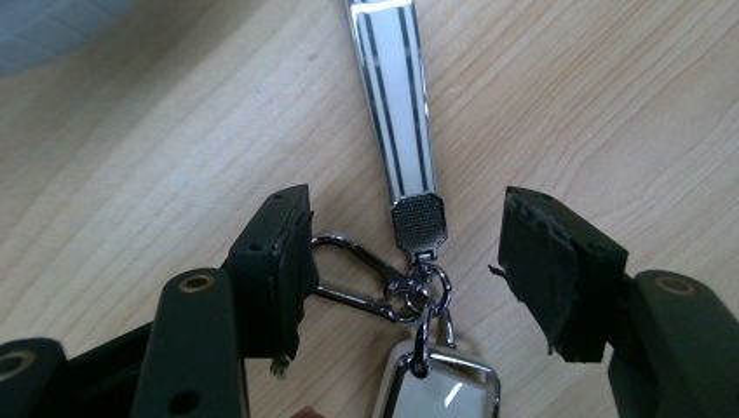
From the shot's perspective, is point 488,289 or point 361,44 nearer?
point 361,44

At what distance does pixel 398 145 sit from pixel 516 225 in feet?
0.131

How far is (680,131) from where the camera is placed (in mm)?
125

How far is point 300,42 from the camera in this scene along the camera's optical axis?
0.117m

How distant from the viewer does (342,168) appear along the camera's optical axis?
0.121 m

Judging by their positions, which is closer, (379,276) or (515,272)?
(515,272)

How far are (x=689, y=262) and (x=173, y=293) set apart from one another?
15.8 centimetres

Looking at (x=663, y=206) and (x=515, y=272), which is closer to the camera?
(x=515, y=272)

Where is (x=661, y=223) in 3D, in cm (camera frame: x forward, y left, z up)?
(12.8, -9.9, -0.5)

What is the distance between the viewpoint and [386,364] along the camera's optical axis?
129mm

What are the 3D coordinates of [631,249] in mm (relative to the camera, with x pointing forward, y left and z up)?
(128, -90, -14)

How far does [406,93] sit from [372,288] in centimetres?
6.3

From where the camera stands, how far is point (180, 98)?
11.7 cm

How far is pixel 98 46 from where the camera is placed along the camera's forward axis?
0.114m

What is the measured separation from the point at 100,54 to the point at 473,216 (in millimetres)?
127

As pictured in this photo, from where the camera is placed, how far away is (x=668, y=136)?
12.5 centimetres

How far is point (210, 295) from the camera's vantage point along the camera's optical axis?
65 mm

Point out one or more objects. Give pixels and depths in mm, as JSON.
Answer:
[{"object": "carabiner clip", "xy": [352, 279], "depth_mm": 125}, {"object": "keychain", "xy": [419, 222], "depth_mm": 116}]
